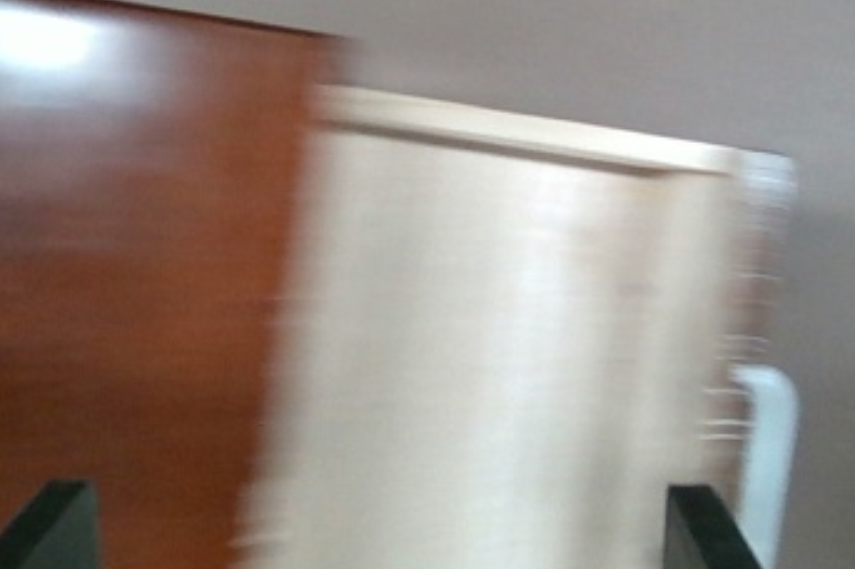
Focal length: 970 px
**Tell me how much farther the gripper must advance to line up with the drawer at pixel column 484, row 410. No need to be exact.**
About 23 centimeters.

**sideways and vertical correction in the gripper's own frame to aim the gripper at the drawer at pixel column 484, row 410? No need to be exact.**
3 centimeters right and 6 centimeters down.

